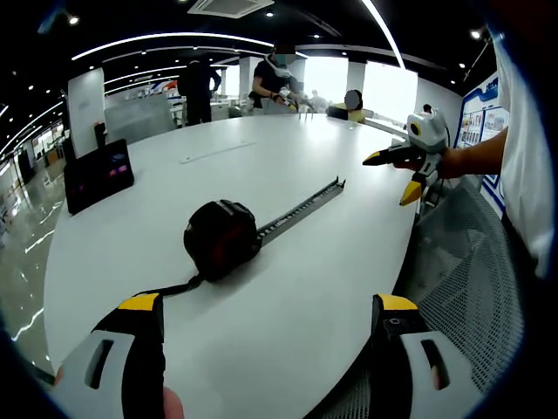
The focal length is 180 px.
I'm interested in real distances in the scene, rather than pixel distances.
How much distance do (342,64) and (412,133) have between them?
5725 mm

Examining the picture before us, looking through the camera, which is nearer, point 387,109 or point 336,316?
point 336,316

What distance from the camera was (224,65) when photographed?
5059mm

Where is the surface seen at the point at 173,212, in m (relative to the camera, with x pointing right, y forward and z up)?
(-0.189, 0.316, 0.000)

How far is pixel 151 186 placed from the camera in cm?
39.1

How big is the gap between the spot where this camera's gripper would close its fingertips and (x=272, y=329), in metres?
0.086

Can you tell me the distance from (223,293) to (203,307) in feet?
0.100

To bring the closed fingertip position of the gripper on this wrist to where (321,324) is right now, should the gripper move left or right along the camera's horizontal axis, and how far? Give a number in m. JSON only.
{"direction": "right", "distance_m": 0.049}

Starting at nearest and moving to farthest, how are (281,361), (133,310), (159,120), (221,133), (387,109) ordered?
(133,310), (281,361), (221,133), (159,120), (387,109)

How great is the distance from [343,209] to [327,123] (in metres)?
1.188

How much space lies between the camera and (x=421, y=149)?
0.850 ft

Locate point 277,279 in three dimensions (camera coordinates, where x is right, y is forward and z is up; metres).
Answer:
(0.005, 0.221, -0.084)

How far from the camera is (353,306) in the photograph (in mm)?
189

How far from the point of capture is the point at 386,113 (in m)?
3.719

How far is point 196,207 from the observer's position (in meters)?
0.332

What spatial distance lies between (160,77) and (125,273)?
726.4cm

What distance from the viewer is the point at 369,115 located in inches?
149.64

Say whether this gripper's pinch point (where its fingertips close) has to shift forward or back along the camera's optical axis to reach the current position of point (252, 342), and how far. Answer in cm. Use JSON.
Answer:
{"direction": "forward", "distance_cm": 4.1}

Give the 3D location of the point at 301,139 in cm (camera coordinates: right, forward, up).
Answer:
(12.3, 77.9, 32.9)

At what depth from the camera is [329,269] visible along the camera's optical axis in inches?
9.29

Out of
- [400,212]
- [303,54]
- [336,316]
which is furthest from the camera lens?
[303,54]

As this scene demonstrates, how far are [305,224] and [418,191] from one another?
0.741 feet

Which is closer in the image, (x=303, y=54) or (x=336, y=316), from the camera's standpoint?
(x=336, y=316)

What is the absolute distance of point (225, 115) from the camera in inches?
117.06

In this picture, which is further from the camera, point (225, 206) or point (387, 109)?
point (387, 109)

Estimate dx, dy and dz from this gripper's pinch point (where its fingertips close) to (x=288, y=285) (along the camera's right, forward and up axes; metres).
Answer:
(0.014, 0.099, -0.032)

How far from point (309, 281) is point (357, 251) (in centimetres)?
9.8
